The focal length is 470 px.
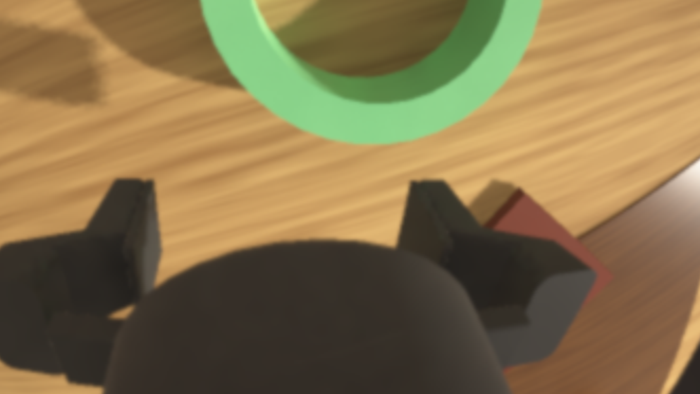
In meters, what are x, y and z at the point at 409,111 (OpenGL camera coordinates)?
(0.018, 0.025, -0.139)

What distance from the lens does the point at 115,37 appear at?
0.130 meters

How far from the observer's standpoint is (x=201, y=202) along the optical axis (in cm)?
17.0

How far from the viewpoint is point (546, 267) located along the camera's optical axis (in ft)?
0.297

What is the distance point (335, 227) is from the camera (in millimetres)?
188

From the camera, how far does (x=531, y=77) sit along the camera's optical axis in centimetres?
16.9

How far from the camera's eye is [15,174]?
5.81 inches

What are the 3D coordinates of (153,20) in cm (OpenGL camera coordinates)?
(-6.1, 5.6, -13.0)

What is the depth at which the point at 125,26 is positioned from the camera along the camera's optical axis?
129mm

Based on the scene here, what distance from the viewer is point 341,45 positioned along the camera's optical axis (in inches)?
5.82

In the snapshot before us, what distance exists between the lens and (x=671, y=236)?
24.5cm
